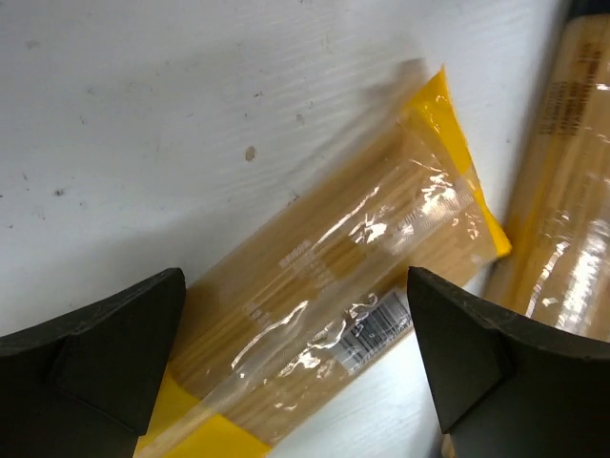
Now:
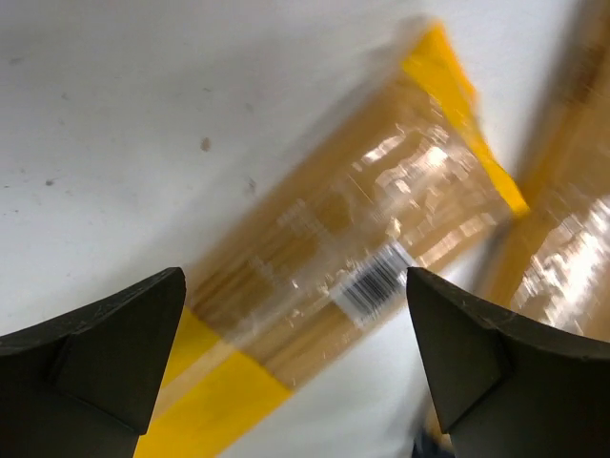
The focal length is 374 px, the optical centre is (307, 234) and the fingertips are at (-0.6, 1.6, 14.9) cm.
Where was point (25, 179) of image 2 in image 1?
[28, 188]
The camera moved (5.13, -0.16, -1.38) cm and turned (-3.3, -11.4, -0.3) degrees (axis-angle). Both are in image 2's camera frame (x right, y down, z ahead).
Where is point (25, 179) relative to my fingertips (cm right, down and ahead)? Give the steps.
Same point in image 1: (28, 188)
Lens distortion: small
Without the rotation = (28, 188) rotated by (3.3, 11.4, 0.3) degrees = (129, 171)
Shift in x = 129 - 25 = 104 px
Pixels from centre = 129 - 307 = -178 px
Depth = (focal length * move right - pixels from centre * move ahead) / shift = (374 * 5.13 - (-178) * (-1.38)) / 104 = (1918.62 - 245.64) / 104 = 1672.98 / 104 = 16.1 cm
Right of the camera: about -12.3 cm
Down from the camera: about -2.4 cm
Offset = (right, down, depth) - fingertips = (-12.3, -2.4, 16.1) - (-0.6, 1.6, 14.9) = (-11.7, -4.0, 1.2) cm
Between the fingers? no
